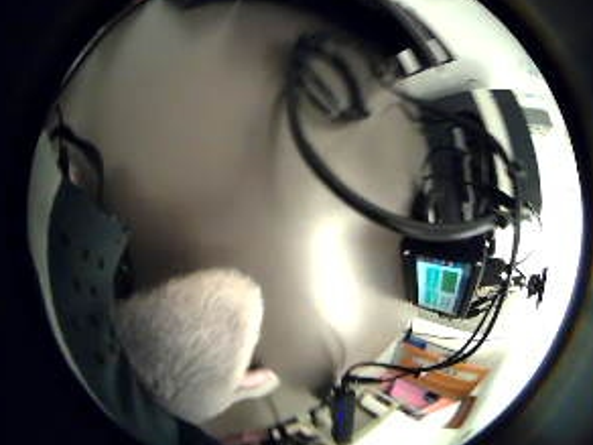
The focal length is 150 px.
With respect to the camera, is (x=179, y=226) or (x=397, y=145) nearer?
(x=179, y=226)

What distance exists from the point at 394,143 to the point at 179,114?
19.3 cm

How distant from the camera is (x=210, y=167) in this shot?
0.238ft

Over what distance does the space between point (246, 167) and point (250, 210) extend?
0.024 meters

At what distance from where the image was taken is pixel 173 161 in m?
0.065

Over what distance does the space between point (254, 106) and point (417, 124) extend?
209 millimetres

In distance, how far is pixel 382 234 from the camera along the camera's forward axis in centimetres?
12.5

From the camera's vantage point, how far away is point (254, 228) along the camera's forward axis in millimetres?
86

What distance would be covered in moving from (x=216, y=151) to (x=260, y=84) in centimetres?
5.4

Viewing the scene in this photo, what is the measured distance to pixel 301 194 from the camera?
9.3 cm

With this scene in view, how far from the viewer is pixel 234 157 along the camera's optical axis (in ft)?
0.250

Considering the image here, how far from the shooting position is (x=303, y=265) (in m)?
0.100

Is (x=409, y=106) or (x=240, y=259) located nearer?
(x=240, y=259)

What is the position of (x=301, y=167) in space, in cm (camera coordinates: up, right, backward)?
(3.4, 0.3, -9.0)

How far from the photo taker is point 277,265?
94 mm

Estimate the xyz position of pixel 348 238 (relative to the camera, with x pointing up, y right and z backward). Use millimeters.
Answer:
(-13, 39, -112)

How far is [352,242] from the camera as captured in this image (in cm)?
11.4

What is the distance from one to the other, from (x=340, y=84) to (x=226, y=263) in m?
0.175

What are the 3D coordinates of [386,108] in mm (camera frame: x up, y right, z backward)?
(126, 101, -126)

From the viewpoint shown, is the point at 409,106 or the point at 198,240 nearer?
the point at 198,240

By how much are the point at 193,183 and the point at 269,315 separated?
9.6cm
